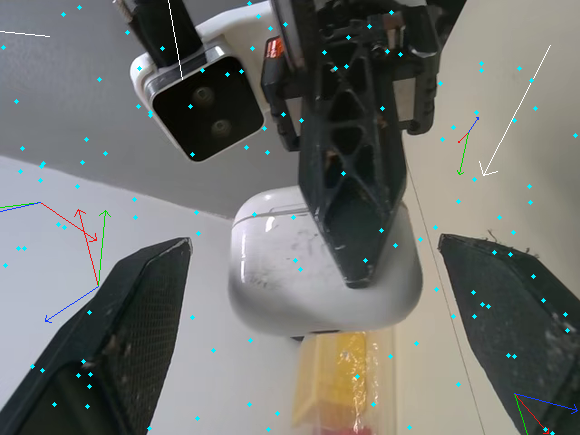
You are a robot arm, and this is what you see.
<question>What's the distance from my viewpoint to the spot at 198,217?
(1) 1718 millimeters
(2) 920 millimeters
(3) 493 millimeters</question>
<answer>(2) 920 millimeters</answer>
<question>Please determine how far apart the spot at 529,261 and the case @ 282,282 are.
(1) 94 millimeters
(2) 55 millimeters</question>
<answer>(2) 55 millimeters</answer>
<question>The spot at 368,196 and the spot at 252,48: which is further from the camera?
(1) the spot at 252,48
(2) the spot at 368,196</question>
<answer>(1) the spot at 252,48</answer>
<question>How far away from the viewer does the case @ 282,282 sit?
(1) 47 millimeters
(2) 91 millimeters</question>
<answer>(2) 91 millimeters</answer>
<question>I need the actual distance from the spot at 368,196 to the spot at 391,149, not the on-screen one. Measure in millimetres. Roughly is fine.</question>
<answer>12 millimeters</answer>
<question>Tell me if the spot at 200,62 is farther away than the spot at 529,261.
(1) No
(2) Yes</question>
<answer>(2) Yes</answer>
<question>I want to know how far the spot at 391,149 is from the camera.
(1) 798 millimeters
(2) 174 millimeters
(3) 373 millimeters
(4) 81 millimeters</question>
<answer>(4) 81 millimeters</answer>
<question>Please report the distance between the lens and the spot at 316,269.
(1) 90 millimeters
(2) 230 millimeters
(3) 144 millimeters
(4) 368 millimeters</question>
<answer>(1) 90 millimeters</answer>
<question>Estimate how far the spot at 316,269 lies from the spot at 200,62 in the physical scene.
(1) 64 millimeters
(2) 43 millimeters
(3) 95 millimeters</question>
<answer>(3) 95 millimeters</answer>
